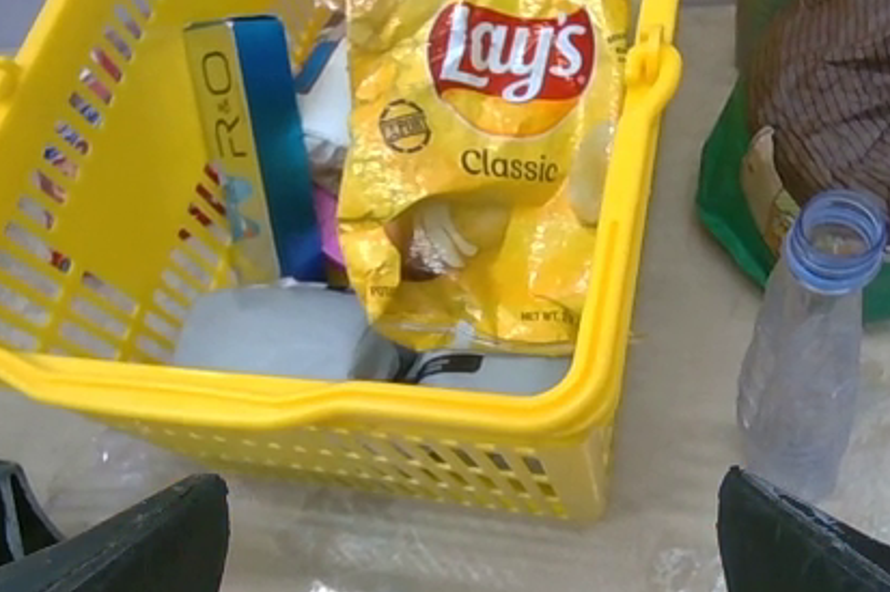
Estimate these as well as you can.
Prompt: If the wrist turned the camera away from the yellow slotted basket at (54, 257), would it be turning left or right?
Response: right

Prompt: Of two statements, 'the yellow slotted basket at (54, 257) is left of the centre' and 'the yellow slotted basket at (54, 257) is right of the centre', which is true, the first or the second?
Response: the first

